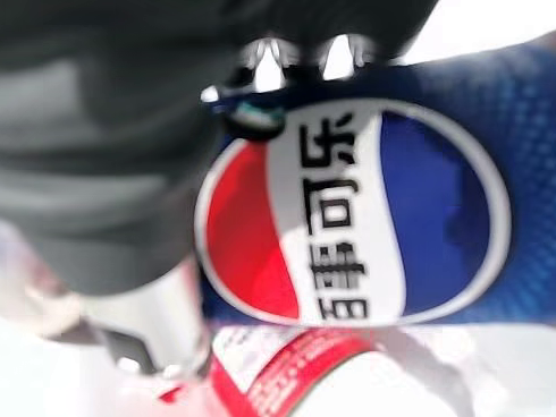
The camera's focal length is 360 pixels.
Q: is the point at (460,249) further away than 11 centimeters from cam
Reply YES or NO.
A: NO
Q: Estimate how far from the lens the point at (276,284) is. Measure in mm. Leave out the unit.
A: 86
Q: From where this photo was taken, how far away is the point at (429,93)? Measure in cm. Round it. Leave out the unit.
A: 8
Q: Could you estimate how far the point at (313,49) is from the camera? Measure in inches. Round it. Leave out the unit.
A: 4
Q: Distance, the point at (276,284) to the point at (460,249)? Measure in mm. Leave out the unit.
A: 39
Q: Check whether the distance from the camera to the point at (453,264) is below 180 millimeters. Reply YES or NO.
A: YES
